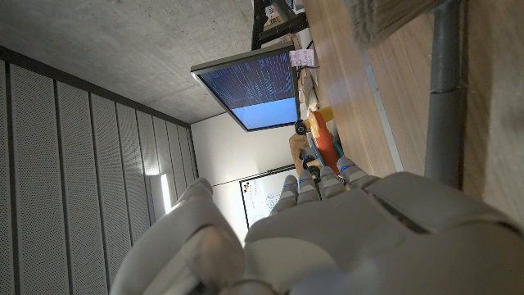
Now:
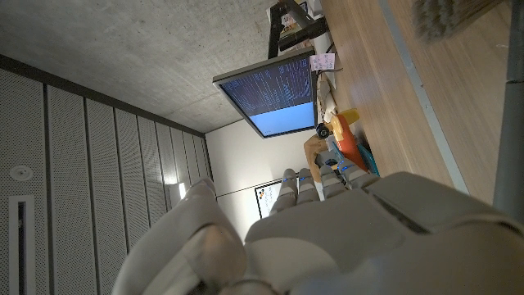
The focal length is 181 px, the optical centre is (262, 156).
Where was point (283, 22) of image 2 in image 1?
[268, 14]
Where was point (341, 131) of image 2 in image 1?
[317, 128]
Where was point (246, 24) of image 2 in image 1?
[231, 13]
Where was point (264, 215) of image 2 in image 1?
[250, 210]
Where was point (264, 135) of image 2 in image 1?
[248, 129]
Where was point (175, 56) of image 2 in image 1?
[156, 41]
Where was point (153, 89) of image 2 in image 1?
[133, 75]
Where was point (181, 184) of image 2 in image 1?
[163, 176]
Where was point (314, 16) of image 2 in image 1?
[297, 10]
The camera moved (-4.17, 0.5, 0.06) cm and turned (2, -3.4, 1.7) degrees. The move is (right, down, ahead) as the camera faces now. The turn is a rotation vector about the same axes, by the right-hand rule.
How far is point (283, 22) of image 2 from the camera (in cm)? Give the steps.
Match in image 1: (268, 14)
Lens distortion: small, but non-square pixels can throw off triangulation
Depth by eye ≈ 87.8 cm
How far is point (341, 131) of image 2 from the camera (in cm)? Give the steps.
Match in image 1: (317, 128)
Lens distortion: small
With the camera's turn undone = (317, 128) rotated by (-2, 3.4, -1.7) degrees = (328, 132)
Shift in x = 328 − 341 = -13 px
Pixels from centre = 328 − 262 = 66 px
Depth = (focal length × move right − pixels from centre × move ahead) / shift = (181 × (-4.17) − 66 × 0.06) / (-13) = (-754.77 − 3.96) / (-13) = -758.73 / (-13) = 58.4 cm
